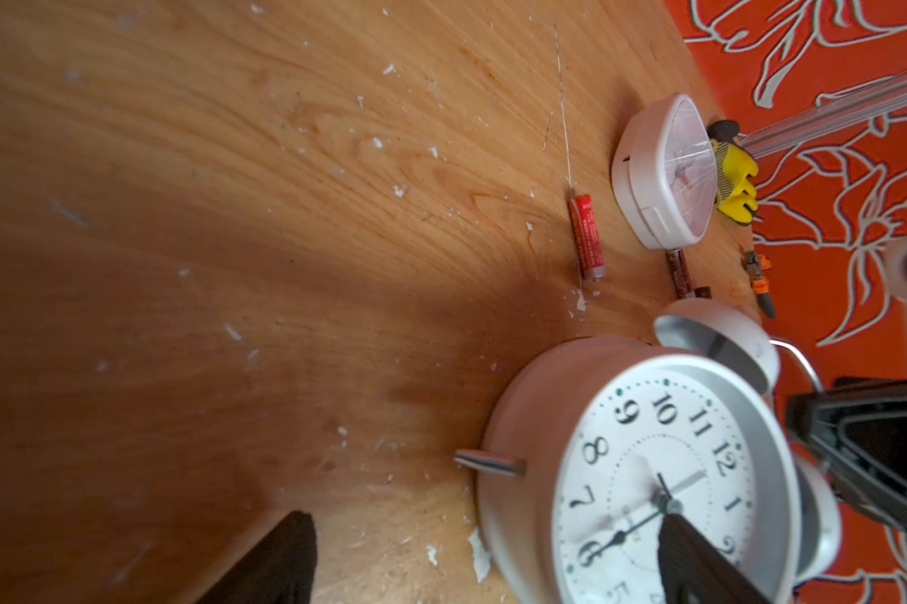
**Question:** left/right distance from the fingertips to the red battery
**Answer:** right by 5.6 cm

**Question:** what depth is the white twin-bell alarm at
**Answer:** 13.9 cm

**Question:** gripper pushed 9 cm where it points... still short of the red battery? (yes/no)
**Answer:** yes

